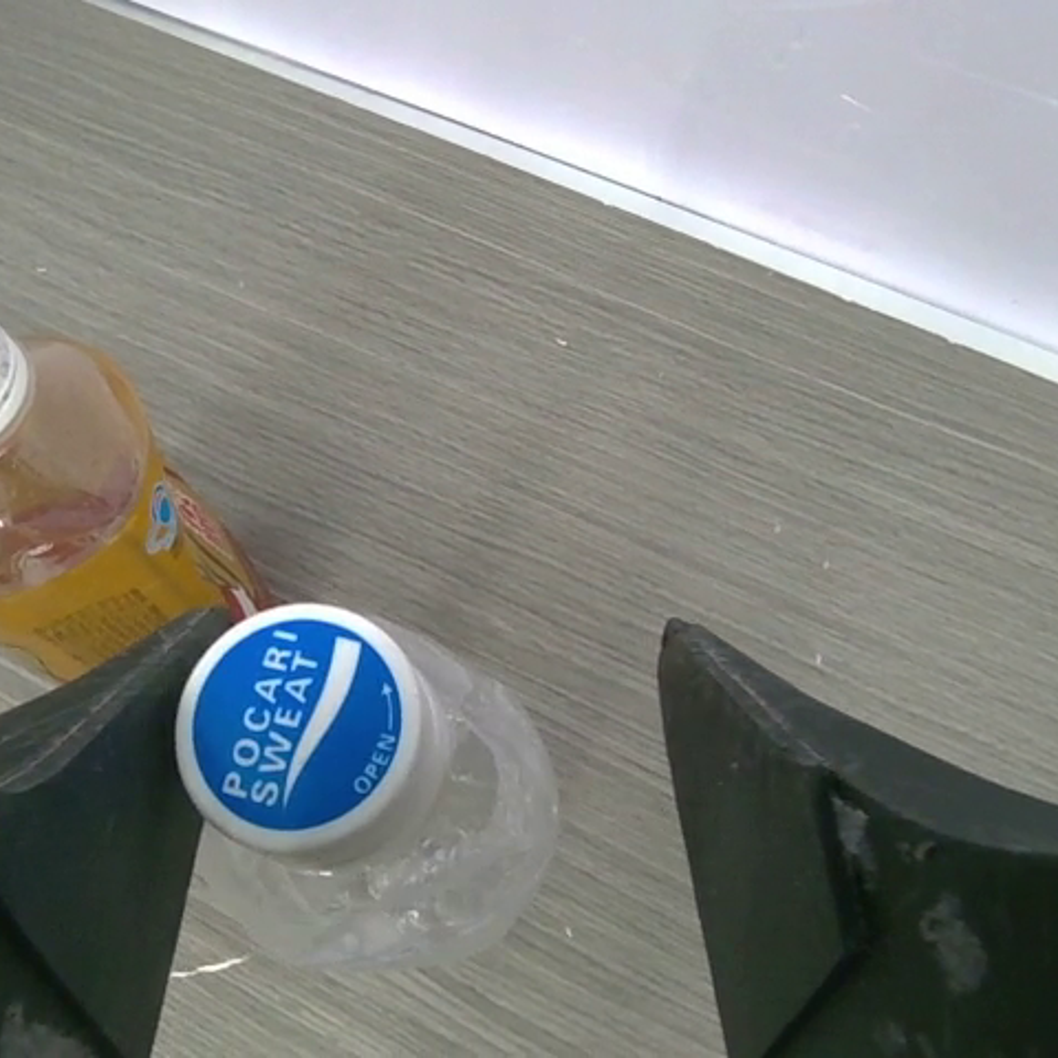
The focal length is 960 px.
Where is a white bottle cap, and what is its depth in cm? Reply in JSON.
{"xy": [311, 739], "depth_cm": 11.3}
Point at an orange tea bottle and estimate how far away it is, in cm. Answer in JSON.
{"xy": [40, 523], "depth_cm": 19.2}
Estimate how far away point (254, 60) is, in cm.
44.7
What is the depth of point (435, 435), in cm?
36.4
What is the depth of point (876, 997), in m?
0.07
